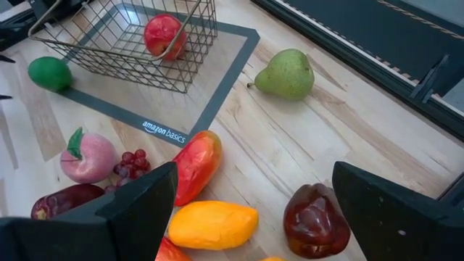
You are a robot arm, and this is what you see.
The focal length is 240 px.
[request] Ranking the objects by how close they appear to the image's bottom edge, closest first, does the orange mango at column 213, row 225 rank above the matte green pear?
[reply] Yes.
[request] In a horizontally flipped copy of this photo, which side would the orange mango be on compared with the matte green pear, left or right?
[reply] Right.
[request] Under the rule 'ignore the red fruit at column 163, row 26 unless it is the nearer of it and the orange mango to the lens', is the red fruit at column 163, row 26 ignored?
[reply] Yes.
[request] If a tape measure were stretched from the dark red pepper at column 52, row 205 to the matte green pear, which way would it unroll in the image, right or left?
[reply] Right.
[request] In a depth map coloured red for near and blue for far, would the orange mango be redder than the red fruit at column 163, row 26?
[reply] Yes.
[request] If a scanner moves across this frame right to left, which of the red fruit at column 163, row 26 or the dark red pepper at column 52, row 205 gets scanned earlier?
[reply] The red fruit.
